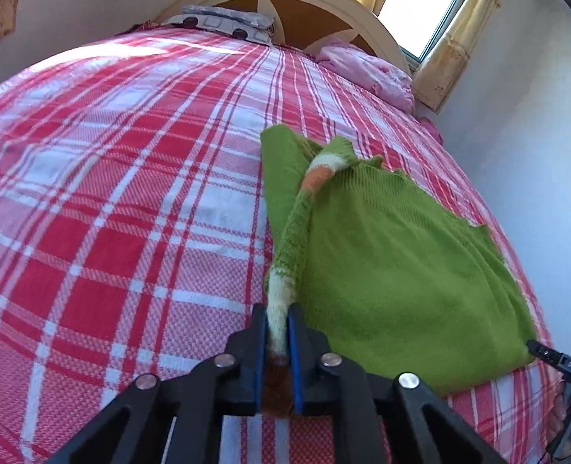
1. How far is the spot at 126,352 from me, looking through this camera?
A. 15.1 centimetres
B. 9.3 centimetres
B
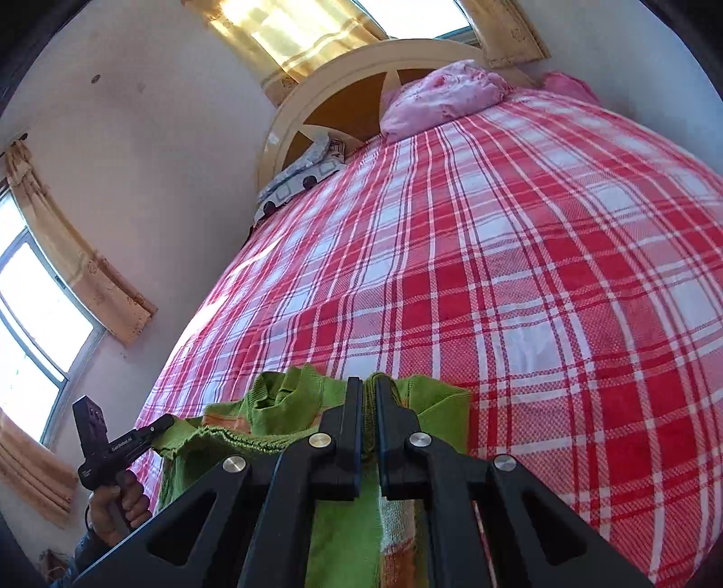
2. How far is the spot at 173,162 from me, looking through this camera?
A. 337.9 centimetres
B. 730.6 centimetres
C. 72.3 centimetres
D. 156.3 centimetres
D
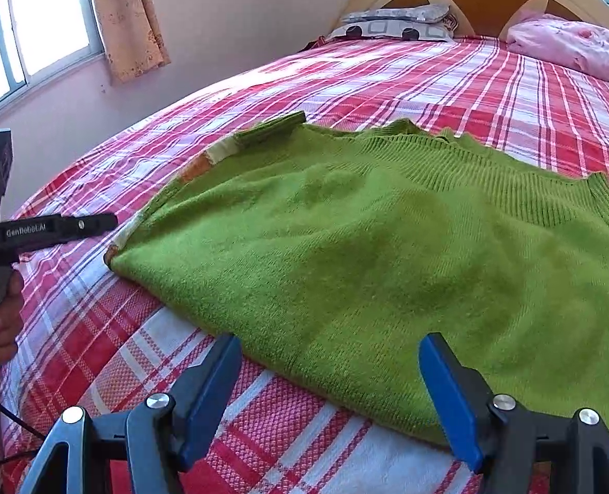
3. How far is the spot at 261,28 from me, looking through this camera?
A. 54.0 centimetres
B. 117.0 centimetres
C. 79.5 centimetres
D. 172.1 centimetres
D
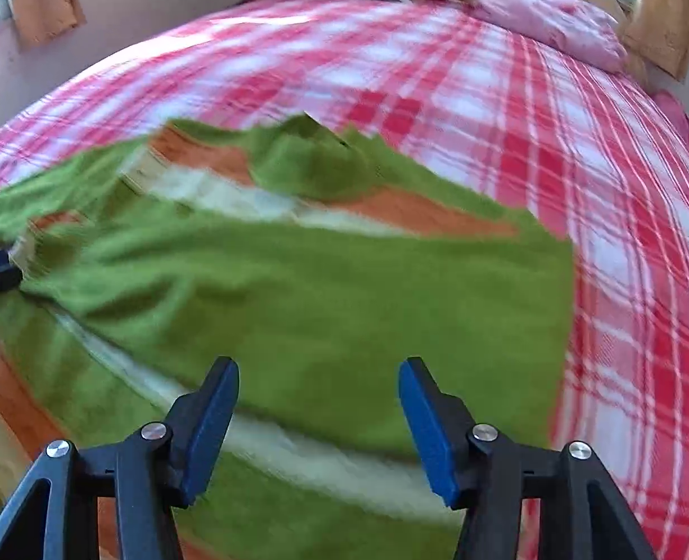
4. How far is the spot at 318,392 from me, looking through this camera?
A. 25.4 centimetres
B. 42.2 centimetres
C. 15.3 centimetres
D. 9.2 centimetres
C
